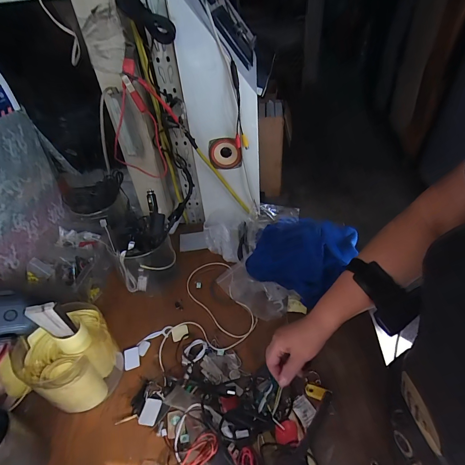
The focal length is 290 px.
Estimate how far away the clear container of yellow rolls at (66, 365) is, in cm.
47.5
